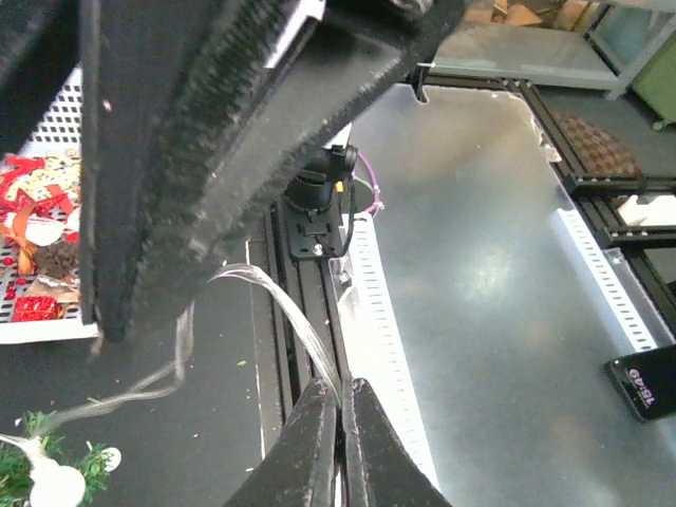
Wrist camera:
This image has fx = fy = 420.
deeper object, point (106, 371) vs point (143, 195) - point (106, 371)
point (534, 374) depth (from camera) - 512 mm
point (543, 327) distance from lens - 552 mm
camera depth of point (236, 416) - 423 mm
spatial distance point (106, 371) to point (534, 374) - 491 mm
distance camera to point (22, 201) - 489 mm
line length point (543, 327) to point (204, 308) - 437 mm
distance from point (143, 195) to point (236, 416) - 426 mm
